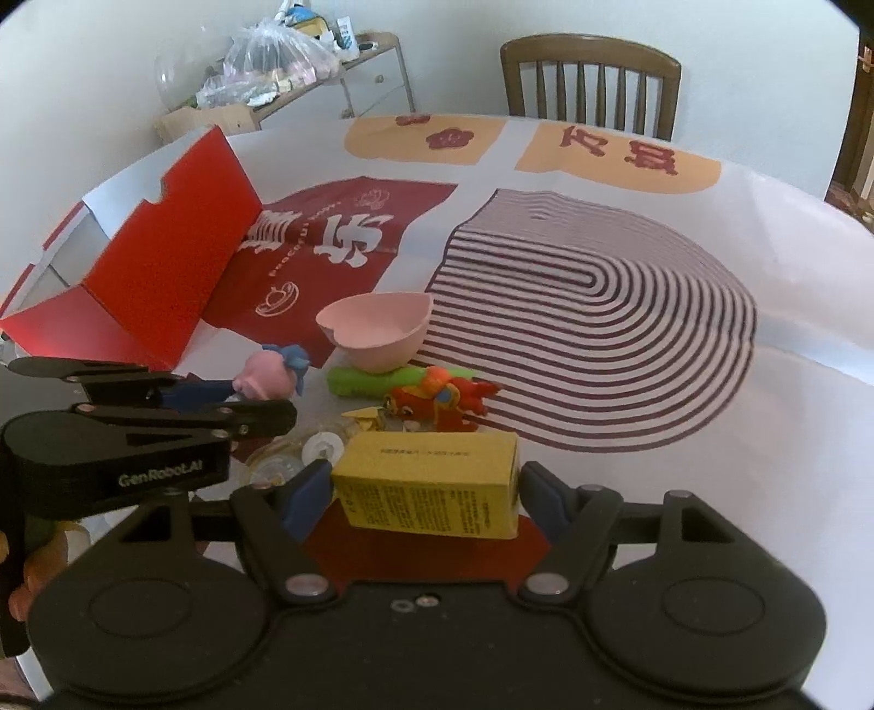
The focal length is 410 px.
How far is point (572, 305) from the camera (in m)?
0.23
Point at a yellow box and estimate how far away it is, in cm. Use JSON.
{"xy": [431, 485], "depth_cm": 12.3}
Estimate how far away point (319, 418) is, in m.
0.22
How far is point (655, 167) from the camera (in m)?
0.32
